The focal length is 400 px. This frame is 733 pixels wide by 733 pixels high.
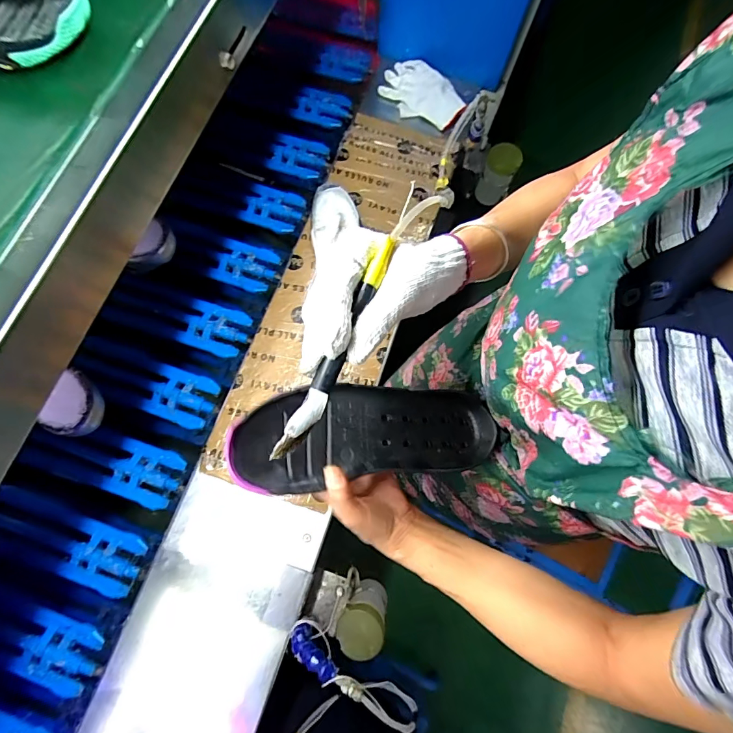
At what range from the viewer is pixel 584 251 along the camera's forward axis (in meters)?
0.242

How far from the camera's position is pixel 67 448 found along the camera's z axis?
68.8 centimetres

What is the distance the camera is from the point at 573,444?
23.6 cm

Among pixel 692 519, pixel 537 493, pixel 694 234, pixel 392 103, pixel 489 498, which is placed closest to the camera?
pixel 692 519

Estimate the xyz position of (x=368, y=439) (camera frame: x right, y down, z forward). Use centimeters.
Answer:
(0.2, 7.3, 40.0)

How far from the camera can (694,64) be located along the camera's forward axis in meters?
0.208

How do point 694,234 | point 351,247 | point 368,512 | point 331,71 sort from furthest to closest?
1. point 331,71
2. point 351,247
3. point 368,512
4. point 694,234

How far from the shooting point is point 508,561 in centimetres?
38.9

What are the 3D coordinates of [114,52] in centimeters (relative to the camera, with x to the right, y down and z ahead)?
(-25.4, -31.6, 40.7)

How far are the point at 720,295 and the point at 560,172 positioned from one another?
0.276 metres

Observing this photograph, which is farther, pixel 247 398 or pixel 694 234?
pixel 247 398

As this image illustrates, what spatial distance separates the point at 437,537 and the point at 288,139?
2.942ft

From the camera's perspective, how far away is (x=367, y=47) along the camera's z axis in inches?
39.89

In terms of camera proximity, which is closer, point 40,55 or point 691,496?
point 691,496

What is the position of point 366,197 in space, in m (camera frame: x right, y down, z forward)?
(-0.001, -0.342, 0.816)

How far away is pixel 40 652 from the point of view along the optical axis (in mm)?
620

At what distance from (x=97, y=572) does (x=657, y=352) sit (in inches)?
31.88

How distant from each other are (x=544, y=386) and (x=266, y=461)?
242 millimetres

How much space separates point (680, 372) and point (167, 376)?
758 millimetres

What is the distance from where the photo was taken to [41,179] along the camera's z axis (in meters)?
0.358

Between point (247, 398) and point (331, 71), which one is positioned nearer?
point (247, 398)

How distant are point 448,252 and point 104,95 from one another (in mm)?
362

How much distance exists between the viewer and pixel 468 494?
51.6cm
